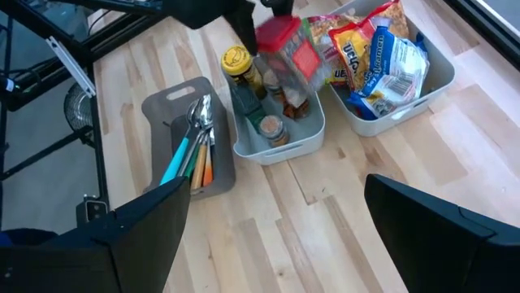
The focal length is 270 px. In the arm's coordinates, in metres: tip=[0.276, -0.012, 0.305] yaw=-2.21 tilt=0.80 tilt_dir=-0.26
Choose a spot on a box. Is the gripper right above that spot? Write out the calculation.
Box: at (289, 50)
Going straight down, the gripper lands at: (344, 232)
Gap right in the picture ≈ -0.022 m
Gap up in the picture ≈ 0.178 m
Picture right, in the arm's axes = (cos(yaw), sin(yaw)) = (cos(-2.21), sin(-2.21)) = (-0.597, -0.803)
Picture up, in the arm's axes = (-sin(yaw), cos(yaw)) = (0.803, -0.597)
Move = gap right × picture right + gap up × picture up = -0.022 × (-0.597, -0.803) + 0.178 × (0.803, -0.597) = (0.156, -0.089) m
New position = tip + move = (0.276, -0.012) + (0.156, -0.089) = (0.432, -0.101) m
Length of the move = √(0.156² + (-0.089)²) = 0.180 m
Lined up (within 0.02 m)? 0.180 ≥ 0.02, so no
